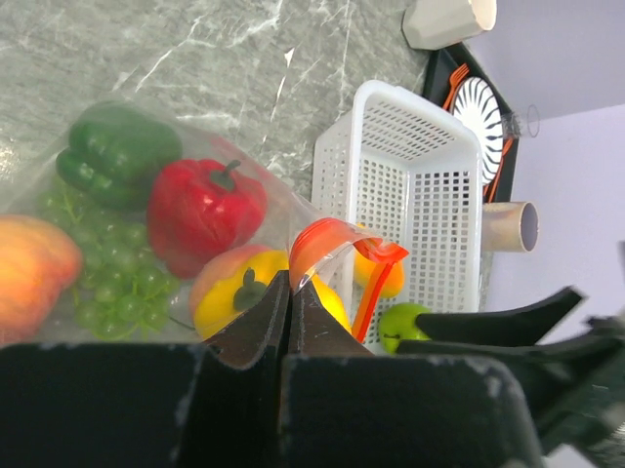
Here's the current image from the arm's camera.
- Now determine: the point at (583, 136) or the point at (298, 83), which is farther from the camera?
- I'd go with the point at (583, 136).
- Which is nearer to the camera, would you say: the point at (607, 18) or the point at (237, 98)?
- The point at (237, 98), it seems.
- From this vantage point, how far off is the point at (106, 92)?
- Its depth is about 31.5 cm.
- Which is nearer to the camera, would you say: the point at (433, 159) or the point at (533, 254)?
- I'd say the point at (433, 159).
